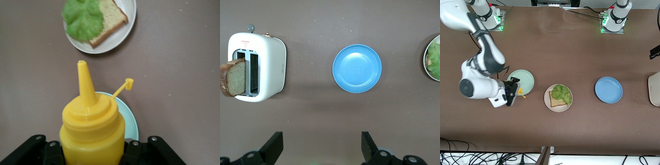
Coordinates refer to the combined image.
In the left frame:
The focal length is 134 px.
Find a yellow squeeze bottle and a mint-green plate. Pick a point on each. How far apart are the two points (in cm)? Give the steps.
Yellow squeeze bottle: pixel (91, 127), depth ≈ 8.2 cm
Mint-green plate: pixel (129, 120), depth ≈ 32.7 cm
Offset across the image ≈ 8.6 cm
Depth offset = 32.7 - 8.2 = 24.5 cm
Total distance = √(offset across the image² + depth offset²) = √(8.6² + 24.5²) = 26.0 cm
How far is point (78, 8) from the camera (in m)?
0.344
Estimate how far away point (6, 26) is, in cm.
48.6
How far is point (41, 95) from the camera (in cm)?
42.8
